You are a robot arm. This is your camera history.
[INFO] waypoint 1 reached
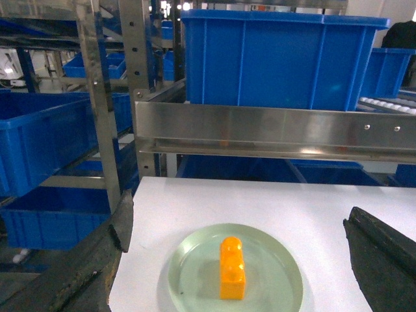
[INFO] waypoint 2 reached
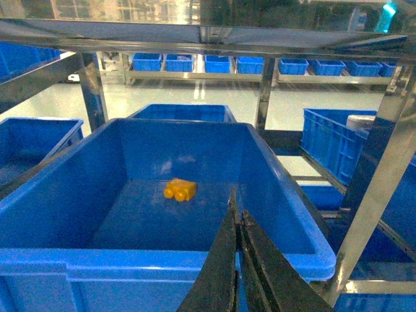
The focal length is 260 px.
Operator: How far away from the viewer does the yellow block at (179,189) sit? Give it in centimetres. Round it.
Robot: 62
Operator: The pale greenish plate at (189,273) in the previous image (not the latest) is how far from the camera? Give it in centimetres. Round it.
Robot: 37
